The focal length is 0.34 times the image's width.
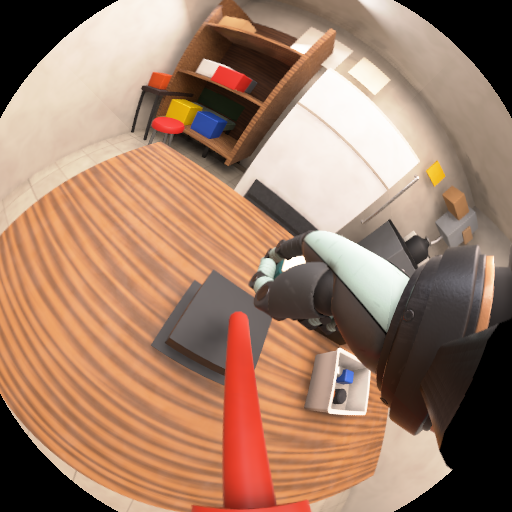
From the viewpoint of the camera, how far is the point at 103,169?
1.227 ft

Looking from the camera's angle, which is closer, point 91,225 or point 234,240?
point 91,225

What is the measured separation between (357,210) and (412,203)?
1576mm

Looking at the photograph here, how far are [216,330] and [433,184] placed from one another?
10.676 feet

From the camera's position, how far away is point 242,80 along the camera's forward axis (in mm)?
1197

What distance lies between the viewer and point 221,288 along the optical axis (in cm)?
29.0

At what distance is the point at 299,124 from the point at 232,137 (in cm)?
143.3

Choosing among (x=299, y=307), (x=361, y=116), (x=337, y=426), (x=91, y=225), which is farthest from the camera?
(x=361, y=116)

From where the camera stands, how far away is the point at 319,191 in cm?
167.6

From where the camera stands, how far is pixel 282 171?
1.668 meters

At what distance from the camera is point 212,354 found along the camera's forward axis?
0.726ft

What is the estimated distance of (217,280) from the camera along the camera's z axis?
29.4 centimetres

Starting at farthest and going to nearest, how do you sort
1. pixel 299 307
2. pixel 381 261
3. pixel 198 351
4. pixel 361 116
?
pixel 361 116 → pixel 198 351 → pixel 299 307 → pixel 381 261

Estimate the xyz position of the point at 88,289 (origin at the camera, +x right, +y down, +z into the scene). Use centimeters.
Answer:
(-34.3, 6.9, 23.7)

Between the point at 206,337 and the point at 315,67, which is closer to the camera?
the point at 206,337

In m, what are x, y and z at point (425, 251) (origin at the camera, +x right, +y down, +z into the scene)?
(2.092, -0.056, 1.441)

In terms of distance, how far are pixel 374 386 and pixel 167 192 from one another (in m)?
1.172

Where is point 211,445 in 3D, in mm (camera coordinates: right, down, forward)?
(-91, 386, 196)

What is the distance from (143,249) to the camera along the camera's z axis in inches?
14.06

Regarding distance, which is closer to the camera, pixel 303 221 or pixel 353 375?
pixel 353 375

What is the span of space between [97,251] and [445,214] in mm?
3747

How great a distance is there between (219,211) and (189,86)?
103.46 inches

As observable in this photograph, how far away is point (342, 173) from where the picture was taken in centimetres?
146.4
